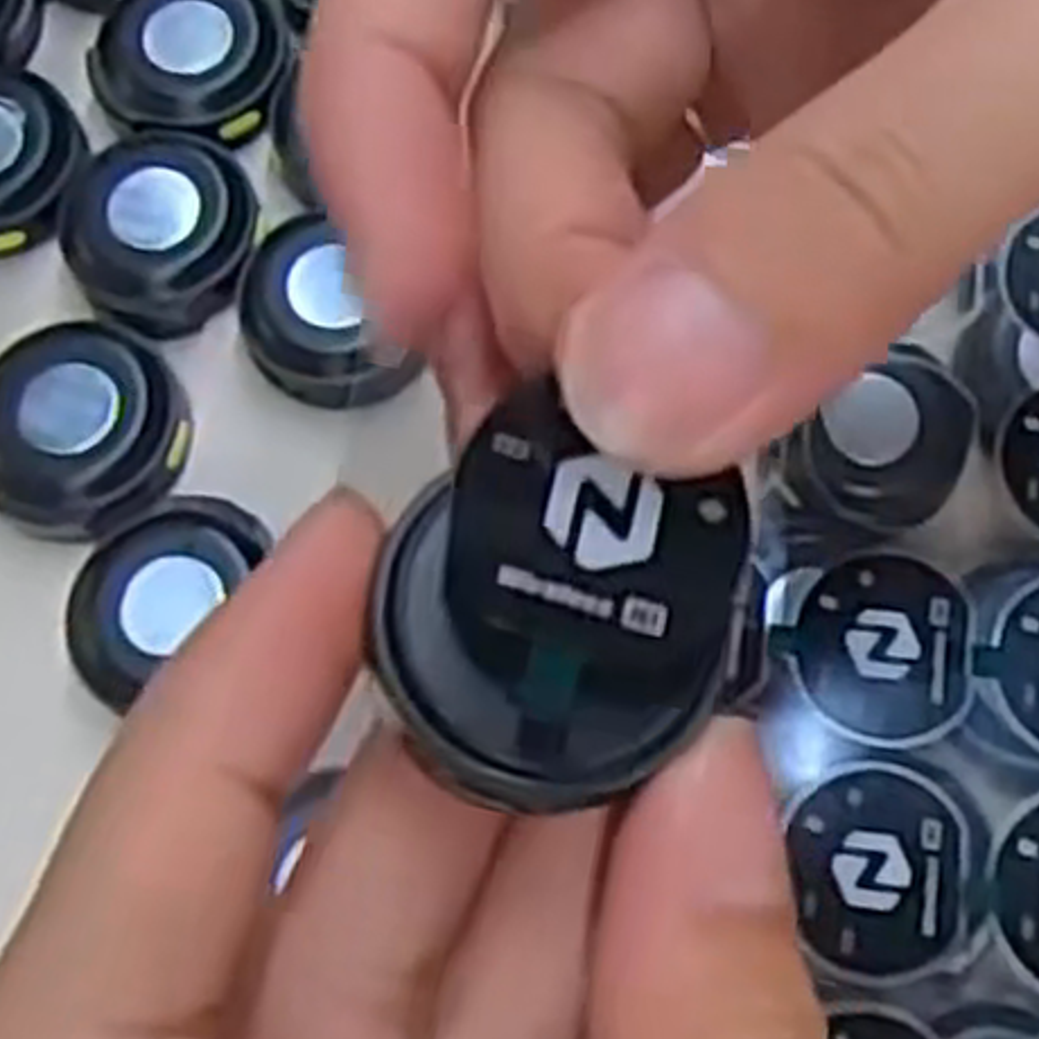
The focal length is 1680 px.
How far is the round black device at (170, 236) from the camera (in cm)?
25.7
